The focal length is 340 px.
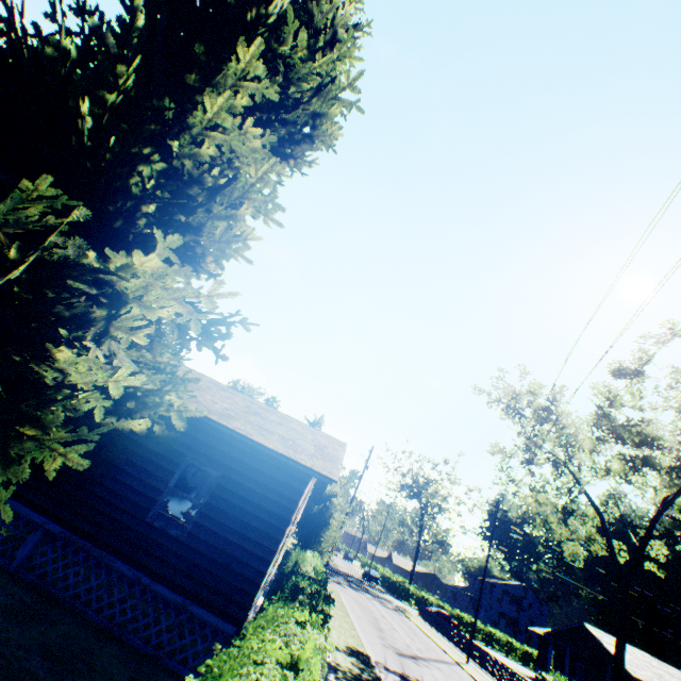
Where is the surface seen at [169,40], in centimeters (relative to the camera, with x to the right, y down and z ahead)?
(-443, -777, 884)

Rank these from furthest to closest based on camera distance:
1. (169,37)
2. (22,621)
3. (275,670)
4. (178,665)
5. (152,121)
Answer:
(169,37)
(152,121)
(178,665)
(22,621)
(275,670)

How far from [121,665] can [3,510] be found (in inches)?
173

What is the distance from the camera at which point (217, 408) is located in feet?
30.7

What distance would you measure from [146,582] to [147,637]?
141 cm

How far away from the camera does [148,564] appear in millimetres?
7641

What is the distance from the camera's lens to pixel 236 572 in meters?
7.72

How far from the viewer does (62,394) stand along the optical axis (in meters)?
5.07

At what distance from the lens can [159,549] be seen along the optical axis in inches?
307

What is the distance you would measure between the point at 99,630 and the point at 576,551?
28.3 m

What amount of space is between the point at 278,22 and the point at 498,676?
38774 millimetres

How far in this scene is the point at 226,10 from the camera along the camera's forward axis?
8.10m

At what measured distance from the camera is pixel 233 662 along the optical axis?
13.2 feet

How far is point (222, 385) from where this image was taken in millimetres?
14391

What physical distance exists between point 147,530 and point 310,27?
15.6 metres

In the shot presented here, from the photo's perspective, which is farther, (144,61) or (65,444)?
(144,61)

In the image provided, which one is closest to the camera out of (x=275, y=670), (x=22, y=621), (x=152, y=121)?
(x=275, y=670)

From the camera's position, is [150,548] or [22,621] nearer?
[22,621]

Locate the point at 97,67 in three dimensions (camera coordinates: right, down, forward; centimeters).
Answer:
(-499, -560, 699)

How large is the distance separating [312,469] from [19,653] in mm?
5397

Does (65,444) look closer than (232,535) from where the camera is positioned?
Yes

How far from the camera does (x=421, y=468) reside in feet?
189

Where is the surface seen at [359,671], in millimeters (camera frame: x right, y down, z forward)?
(653, 11628, 11945)
